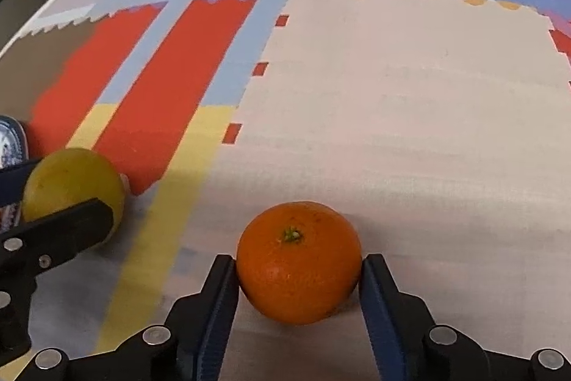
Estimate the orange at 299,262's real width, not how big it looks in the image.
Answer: 3.9 cm
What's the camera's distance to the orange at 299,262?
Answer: 10.6 cm
